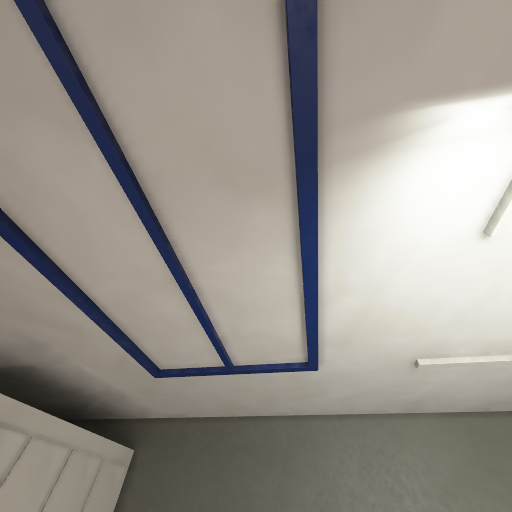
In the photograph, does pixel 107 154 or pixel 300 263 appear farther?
pixel 300 263

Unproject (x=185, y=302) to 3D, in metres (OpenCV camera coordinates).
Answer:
(-0.285, 0.188, 0.916)

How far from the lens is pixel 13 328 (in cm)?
108.4

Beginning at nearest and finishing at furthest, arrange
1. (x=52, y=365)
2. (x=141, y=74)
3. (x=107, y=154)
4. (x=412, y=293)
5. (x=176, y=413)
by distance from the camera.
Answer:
(x=141, y=74) < (x=107, y=154) < (x=412, y=293) < (x=52, y=365) < (x=176, y=413)

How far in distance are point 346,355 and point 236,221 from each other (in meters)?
0.937

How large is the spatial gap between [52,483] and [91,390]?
0.472 m

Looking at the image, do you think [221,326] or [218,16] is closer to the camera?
[218,16]

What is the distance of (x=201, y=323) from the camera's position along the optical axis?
965 mm

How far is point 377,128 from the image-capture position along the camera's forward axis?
0.500 meters

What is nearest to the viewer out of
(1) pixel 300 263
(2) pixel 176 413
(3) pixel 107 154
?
(3) pixel 107 154

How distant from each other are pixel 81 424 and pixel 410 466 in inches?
103.31

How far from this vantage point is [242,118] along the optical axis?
0.496 meters

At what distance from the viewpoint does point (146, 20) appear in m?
0.403

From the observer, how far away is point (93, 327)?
1.057m

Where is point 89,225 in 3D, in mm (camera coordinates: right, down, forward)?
(-506, -93, 689)

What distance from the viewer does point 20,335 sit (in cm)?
112.4

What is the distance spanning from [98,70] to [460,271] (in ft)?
3.710

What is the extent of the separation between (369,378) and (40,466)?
178.6 centimetres

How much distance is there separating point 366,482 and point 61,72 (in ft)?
7.674

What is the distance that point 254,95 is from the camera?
0.469 m

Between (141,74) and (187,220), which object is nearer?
(141,74)

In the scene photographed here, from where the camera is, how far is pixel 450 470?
143.2cm

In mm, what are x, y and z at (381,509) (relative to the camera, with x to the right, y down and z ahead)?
(753, 1522, 1362)
